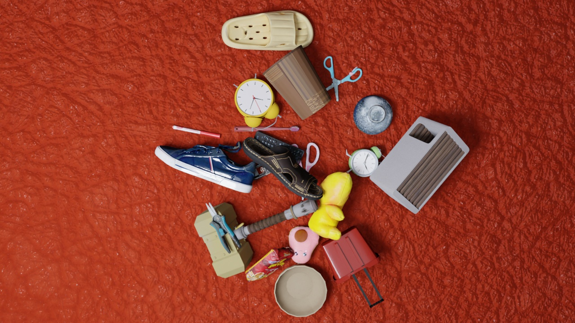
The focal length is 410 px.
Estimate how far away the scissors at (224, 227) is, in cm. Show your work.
Opposite edges: (211, 203), (237, 248)
Real size parallel to the image plane ≈ 13.9 cm
Size in pixels = sqrt((237 - 211)^2 + (248 - 203)^2) = 52 px
Distance from the camera = focal length * real size / size in pixels = 410 * 13.9 / 52 = 109.6 cm
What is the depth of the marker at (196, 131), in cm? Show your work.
Opposite edges: (172, 127), (220, 136)
Real size parallel to the image plane ≈ 14.4 cm
Size in pixels = sqrt((220 - 172)^2 + (136 - 127)^2) = 49 px
Distance from the camera = focal length * real size / size in pixels = 410 * 14.4 / 49 = 120.5 cm
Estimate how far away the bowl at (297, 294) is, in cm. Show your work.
Opposite edges: (274, 290), (327, 290)
Real size parallel to the image plane ≈ 15.5 cm
Size in pixels = 327 - 274 = 53 px
Distance from the camera = focal length * real size / size in pixels = 410 * 15.5 / 53 = 119.9 cm
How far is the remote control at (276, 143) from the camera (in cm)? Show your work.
Opposite edges: (255, 133), (302, 157)
Real size parallel to the image plane ≈ 15.2 cm
Size in pixels = sqrt((302 - 255)^2 + (157 - 133)^2) = 53 px
Distance from the camera = focal length * real size / size in pixels = 410 * 15.2 / 53 = 117.6 cm
